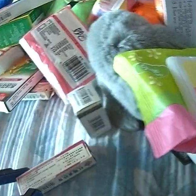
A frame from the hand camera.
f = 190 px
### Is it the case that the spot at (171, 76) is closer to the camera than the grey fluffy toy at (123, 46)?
yes

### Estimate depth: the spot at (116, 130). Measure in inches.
9.3 inches

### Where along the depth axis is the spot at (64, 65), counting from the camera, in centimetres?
23.2 centimetres

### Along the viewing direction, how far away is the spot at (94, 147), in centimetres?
23.0 centimetres

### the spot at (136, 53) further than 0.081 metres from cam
yes

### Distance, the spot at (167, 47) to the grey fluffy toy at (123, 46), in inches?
1.7 inches

